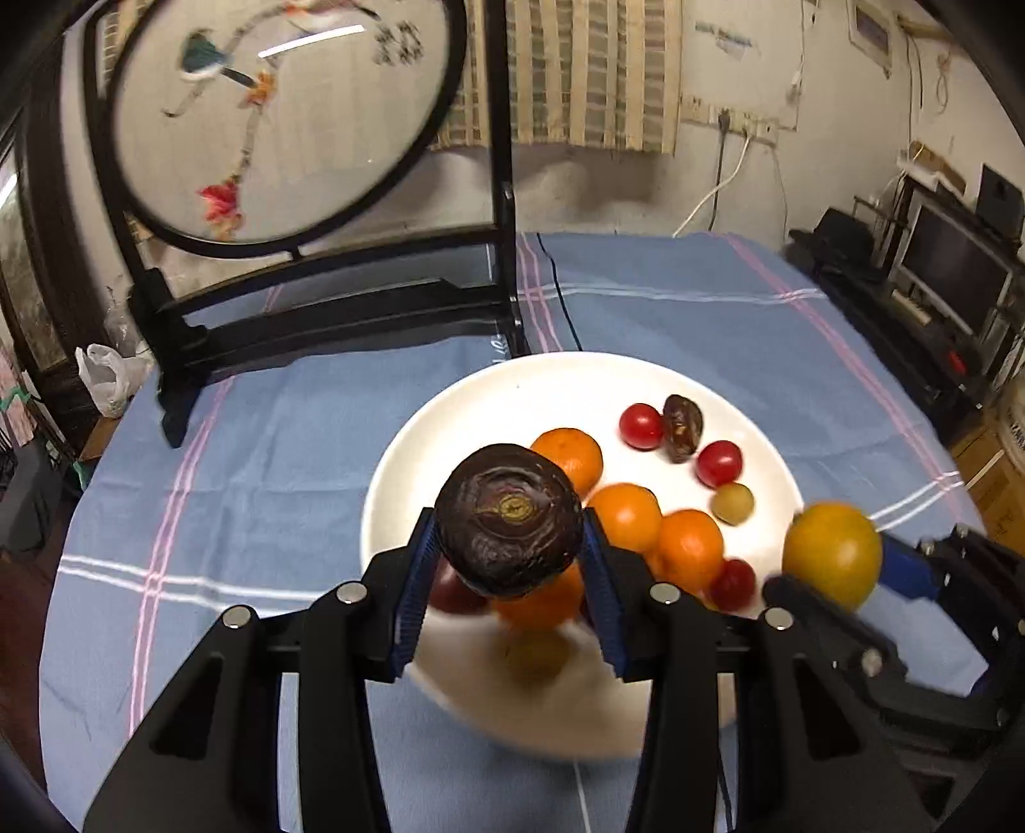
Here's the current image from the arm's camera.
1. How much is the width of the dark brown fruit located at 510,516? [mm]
roughly 42 mm
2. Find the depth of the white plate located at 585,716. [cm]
roughly 14.1 cm
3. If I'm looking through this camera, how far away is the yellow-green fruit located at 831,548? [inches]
roughly 3.3 in
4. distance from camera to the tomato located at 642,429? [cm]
roughly 24.5 cm
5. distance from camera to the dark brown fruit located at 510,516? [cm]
roughly 10.6 cm
